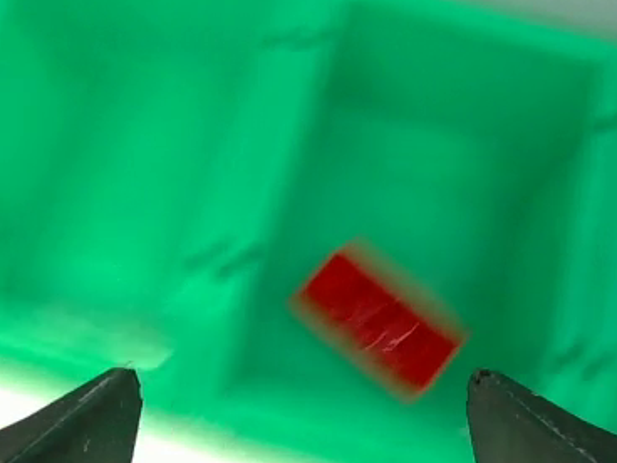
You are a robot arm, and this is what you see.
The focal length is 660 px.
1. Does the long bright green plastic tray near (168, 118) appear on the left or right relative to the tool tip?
Left
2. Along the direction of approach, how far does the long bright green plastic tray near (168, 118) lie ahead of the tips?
18.3 cm
